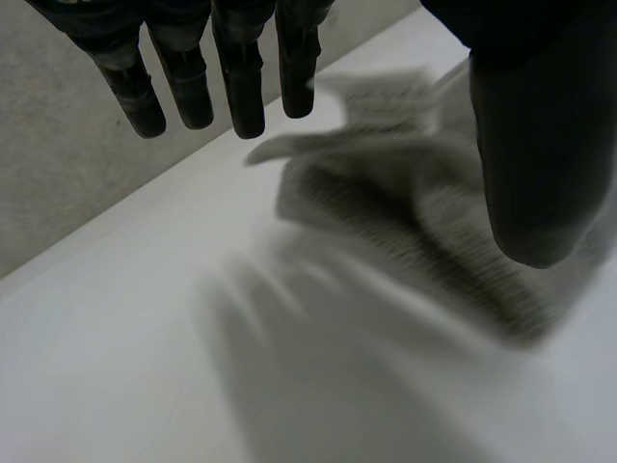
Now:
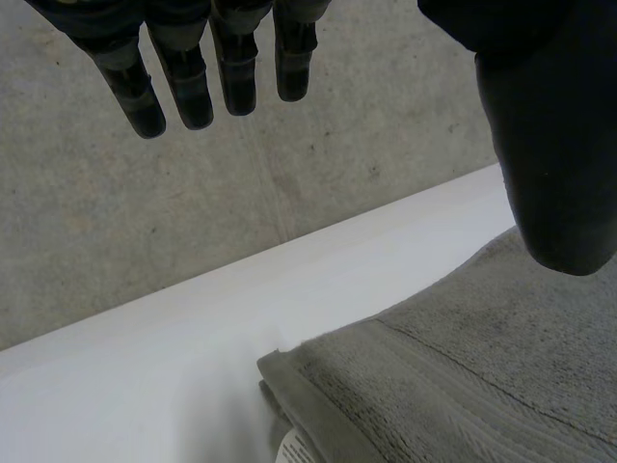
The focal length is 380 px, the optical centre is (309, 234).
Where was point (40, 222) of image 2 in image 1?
out of view
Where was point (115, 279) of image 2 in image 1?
[95, 182]
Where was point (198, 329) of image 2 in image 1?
[203, 193]
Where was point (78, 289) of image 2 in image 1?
[61, 200]
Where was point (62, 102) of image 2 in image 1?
out of view
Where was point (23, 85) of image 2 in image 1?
out of view
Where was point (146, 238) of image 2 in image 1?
[113, 133]
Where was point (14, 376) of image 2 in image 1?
[36, 283]
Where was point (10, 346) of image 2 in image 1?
[13, 269]
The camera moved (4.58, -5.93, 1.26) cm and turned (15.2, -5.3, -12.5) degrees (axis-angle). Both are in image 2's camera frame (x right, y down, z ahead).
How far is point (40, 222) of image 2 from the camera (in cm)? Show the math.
Same point in image 1: out of view, so can't triangulate
Depth by eye ≈ 57.1 cm
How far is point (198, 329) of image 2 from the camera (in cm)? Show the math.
Same point in image 1: (203, 193)
Lens distortion: small
With the camera's turn undone = (203, 193) rotated by (-15.2, 5.3, 12.5) degrees = (240, 276)
Disparity in y = 276 - 329 = -53 px
Pixels from centre = 276 - 234 = 42 px
Depth = (focal length · move down - pixels from centre · move ahead) / disparity = (380 · (-5.93) - 42 · 1.26) / (-53) = (-2253.4 - 52.92) / (-53) = -2306.32 / (-53) = 43.5 cm
